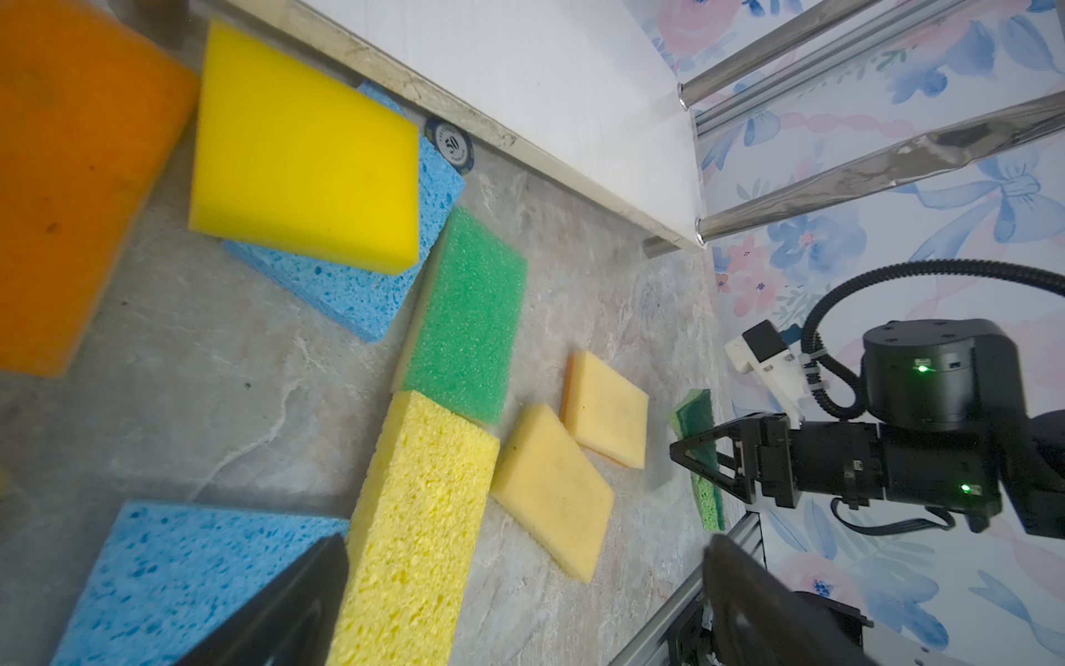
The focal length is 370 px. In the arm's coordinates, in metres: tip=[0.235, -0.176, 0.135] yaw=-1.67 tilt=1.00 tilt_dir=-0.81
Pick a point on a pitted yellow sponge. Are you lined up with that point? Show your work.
Pitted yellow sponge: pixel (420, 519)
Spot straight below the gripper: (332, 502)
Offset right in the picture ~ 0.035 m
Offset up in the picture ~ -0.009 m
Picture right, in the arm's axes = (cos(yaw), sin(yaw)) = (cos(-1.67), sin(-1.67)) = (-0.099, -0.995)
Picture up, in the arm's axes = (-sin(yaw), cos(yaw)) = (0.995, -0.099)
Move = offset right * picture right + offset up * picture up = 0.035 * (-0.099, -0.995) + (-0.009) * (0.995, -0.099) = (-0.012, -0.034) m
New position = tip + move = (0.235, -0.176) + (-0.012, -0.034) = (0.223, -0.210) m
Distance to move = sqrt((-0.012)**2 + (-0.034)**2) = 0.036 m
Lined up (within 0.02 m)? 0.036 >= 0.02, so no
